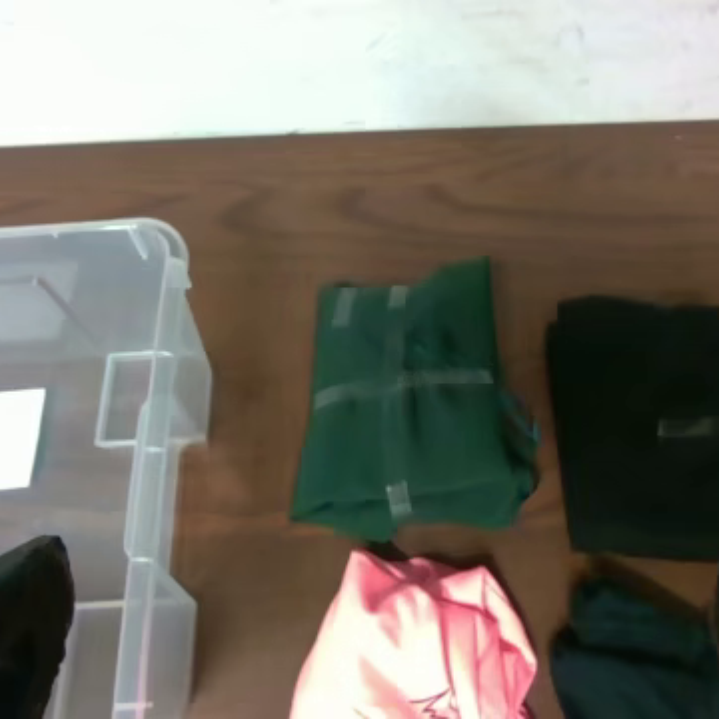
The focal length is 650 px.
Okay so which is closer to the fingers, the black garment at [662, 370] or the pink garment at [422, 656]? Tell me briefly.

Looks like the pink garment.

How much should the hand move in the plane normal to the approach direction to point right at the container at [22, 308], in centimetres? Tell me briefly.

It's 24.4 centimeters left and 7.5 centimeters down.

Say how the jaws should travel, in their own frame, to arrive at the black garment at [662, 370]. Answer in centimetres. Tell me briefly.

Move 17.5 centimeters right, 11.3 centimeters down and 31.1 centimeters forward.

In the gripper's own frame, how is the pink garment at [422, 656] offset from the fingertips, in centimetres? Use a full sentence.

It's 1.5 centimeters right, 21.5 centimeters down and 17.4 centimeters forward in the gripper's frame.

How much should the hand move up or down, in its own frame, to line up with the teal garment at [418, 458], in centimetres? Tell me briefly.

Move 15.0 centimeters down.

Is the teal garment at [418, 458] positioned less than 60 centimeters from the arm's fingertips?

yes

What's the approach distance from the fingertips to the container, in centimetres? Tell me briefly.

About 32.3 centimeters, forward only.

